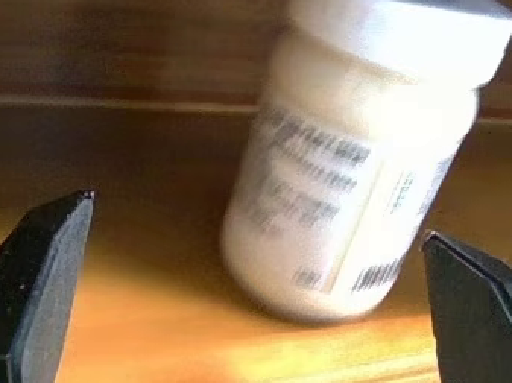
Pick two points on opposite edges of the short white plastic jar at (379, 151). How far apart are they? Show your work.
Physical size ~ 4.9 cm
Edges: (259, 113), (446, 172)
Apparent size = sqrt((446 - 259)**2 + (172 - 113)**2) = 196 px
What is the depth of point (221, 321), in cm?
16.2
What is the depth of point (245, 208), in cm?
16.7
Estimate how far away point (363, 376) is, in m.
0.157
